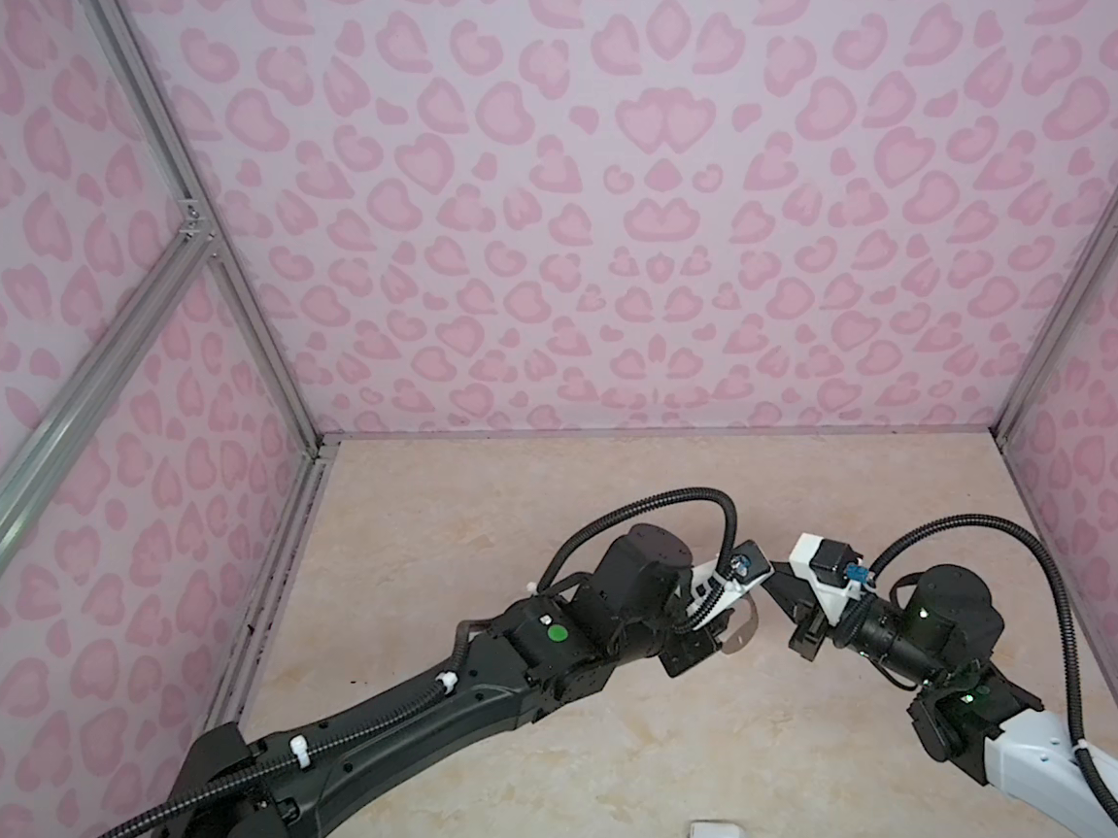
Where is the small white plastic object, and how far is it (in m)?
(709, 835), 0.810 m
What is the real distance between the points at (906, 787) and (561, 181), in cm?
85.8
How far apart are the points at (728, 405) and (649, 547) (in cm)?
69.8
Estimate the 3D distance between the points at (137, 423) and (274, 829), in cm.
64.3
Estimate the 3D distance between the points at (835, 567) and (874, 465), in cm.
64.9
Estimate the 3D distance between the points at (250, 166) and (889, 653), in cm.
93.3
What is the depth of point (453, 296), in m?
1.061
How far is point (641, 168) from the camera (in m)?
0.924
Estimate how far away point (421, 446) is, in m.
1.223
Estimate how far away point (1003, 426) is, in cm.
123.1
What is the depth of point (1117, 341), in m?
0.999
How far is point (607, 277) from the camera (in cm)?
104.3
